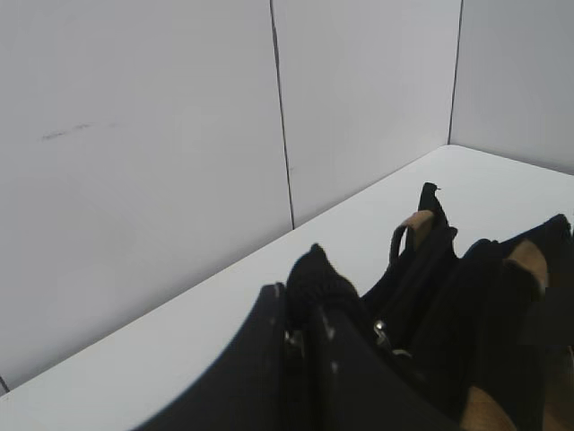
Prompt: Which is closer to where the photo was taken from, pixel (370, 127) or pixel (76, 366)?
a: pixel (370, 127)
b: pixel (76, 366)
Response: b

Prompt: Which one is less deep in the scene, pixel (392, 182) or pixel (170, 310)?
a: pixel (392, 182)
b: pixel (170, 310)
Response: b

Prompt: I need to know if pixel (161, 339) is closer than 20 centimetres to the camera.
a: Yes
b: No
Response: b

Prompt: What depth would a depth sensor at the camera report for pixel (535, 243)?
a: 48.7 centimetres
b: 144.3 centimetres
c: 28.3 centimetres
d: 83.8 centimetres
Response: c

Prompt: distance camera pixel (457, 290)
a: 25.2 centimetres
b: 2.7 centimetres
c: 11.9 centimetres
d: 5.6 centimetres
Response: a

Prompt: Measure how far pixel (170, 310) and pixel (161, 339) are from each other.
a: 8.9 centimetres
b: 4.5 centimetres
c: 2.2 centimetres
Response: b

